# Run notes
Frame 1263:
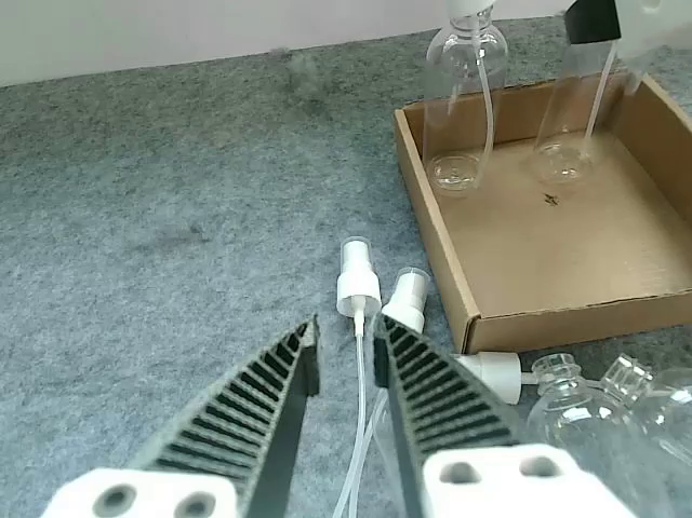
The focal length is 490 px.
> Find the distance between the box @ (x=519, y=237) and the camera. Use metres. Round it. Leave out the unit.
0.28
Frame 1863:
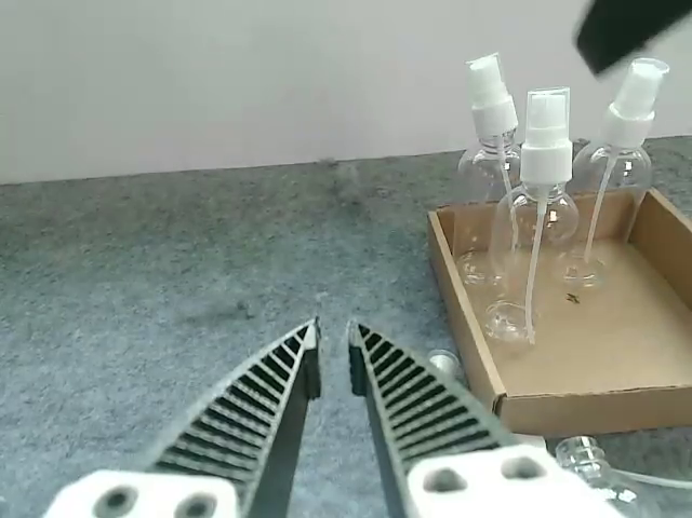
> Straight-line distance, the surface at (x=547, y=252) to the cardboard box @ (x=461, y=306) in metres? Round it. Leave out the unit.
0.12
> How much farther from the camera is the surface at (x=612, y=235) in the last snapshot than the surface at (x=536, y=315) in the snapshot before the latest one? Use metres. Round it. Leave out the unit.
0.14
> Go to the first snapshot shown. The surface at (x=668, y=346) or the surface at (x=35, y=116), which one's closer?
surface at (x=668, y=346)
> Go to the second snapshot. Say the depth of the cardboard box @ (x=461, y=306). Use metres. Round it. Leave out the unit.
0.26
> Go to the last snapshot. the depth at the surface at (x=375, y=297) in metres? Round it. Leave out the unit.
0.33
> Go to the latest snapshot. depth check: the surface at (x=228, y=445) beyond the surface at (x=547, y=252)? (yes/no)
No
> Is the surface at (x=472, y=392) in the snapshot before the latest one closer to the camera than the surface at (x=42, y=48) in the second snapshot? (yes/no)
Yes
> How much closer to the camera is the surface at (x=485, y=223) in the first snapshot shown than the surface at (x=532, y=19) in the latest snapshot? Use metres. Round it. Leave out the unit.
0.11
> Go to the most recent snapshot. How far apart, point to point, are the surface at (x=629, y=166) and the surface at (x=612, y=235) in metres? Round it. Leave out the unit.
0.10
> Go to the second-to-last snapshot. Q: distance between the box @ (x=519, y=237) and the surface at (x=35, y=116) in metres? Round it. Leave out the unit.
0.38
